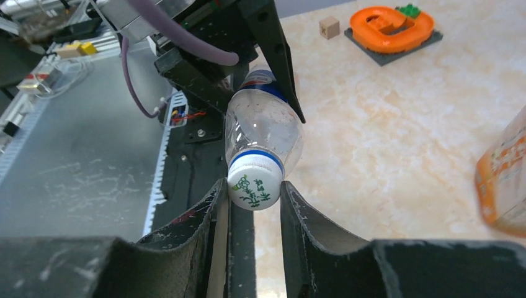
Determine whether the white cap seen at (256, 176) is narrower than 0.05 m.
yes
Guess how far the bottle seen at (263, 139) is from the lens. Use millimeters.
Around 174 mm.
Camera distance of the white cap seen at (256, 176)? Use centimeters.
The depth is 13.6 cm.
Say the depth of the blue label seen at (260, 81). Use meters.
About 0.238 m from the camera.
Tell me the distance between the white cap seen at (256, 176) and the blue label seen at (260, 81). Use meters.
Somewhere around 0.127 m.
